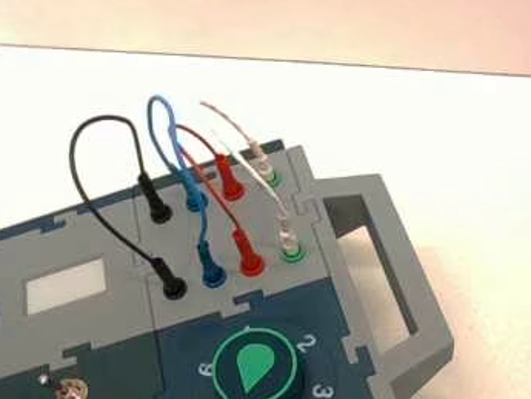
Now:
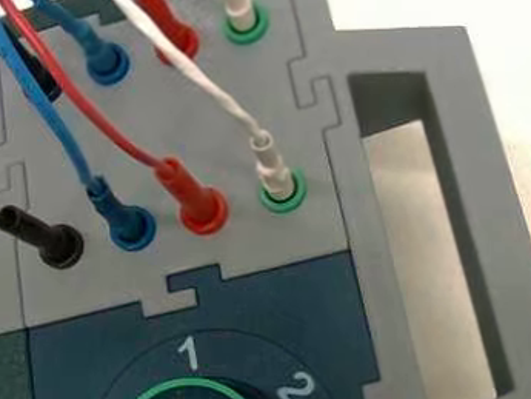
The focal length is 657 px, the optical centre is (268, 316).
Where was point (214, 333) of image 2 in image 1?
[260, 322]
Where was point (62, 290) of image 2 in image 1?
[175, 310]
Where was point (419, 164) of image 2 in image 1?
[372, 263]
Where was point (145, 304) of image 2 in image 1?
[222, 312]
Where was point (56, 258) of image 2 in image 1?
[173, 292]
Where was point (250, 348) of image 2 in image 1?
[280, 327]
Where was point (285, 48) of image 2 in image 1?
[290, 188]
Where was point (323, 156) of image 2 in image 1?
[313, 235]
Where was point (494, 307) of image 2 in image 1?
[404, 295]
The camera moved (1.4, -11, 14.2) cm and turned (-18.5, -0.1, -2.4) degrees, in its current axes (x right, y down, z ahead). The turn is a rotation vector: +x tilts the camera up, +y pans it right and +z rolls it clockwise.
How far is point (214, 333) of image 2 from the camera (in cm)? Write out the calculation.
Match in image 1: (260, 322)
Lens distortion: small
With the camera's turn undone = (260, 322) rotated by (18.5, 0.1, 2.4) degrees = (265, 103)
Shift in y = 103 - 333 = -230 px
Pixels from centre = 103 - 316 = -213 px
Depth = (focal length × move down - pixels from centre × move ahead) / shift = (657 × (-11) - (-213) × 14.2) / (-230) = (-7227 - (-3024.6)) / (-230) = -4202.4 / (-230) = 18.3 cm
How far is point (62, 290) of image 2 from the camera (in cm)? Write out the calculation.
Match in image 1: (175, 310)
Lens distortion: small
With the camera's turn undone = (175, 310) rotated by (18.5, 0.1, 2.4) degrees = (176, 85)
Shift in y = 85 - 290 = -205 px
Pixels from centre = 85 - 316 = -231 px
Depth = (focal length × move down - pixels from centre × move ahead) / shift = (657 × (-11) - (-231) × 14.2) / (-205) = (-7227 - (-3280.2)) / (-205) = -3946.8 / (-205) = 19.3 cm
